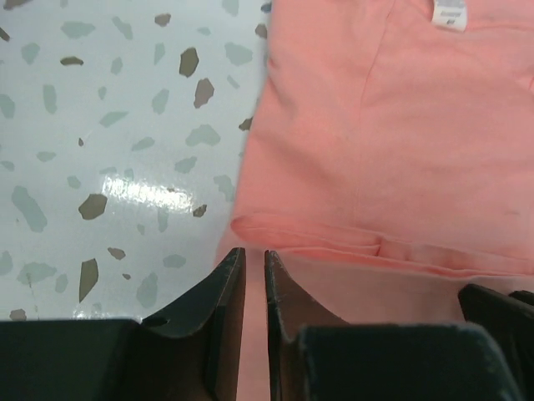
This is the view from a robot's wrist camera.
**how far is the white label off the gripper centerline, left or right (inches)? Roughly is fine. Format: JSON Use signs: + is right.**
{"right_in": 5}

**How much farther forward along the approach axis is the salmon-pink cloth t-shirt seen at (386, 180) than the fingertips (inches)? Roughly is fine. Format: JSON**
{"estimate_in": 3}

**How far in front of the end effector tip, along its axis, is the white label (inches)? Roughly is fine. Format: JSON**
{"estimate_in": 7}

